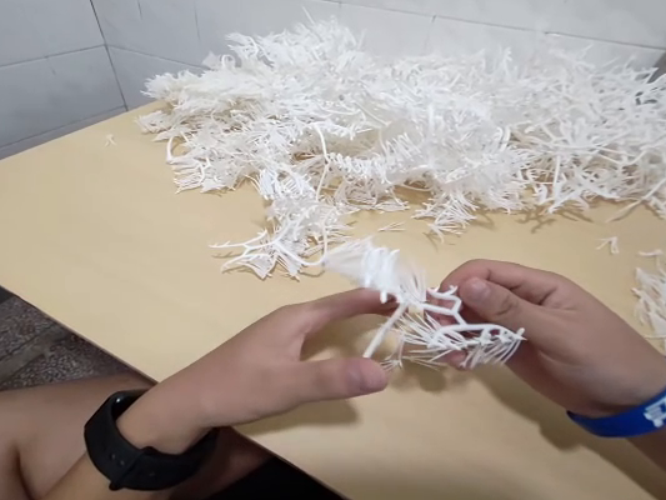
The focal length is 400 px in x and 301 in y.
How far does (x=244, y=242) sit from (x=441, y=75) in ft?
1.175

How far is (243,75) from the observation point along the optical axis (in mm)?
420

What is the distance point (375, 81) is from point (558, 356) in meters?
0.311

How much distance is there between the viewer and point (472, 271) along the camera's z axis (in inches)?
8.84

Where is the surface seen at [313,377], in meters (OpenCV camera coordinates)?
(-0.009, 0.072, 0.183)

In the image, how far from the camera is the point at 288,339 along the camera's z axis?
21.9 centimetres

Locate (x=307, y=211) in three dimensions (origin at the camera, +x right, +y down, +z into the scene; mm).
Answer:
(-22, -43, 326)

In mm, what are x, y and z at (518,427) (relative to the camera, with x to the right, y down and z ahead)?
(113, 142, 276)

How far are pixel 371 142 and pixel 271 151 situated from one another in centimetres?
11.3

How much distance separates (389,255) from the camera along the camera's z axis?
0.364m

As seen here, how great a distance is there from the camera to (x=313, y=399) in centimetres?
18.7

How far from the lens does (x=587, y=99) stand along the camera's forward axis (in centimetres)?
39.5

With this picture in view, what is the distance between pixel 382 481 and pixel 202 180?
350 mm

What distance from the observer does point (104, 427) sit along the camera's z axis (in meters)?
0.213

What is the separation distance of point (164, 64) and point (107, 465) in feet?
3.085

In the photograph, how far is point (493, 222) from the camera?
41.7 centimetres

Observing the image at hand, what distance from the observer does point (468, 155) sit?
0.341 meters
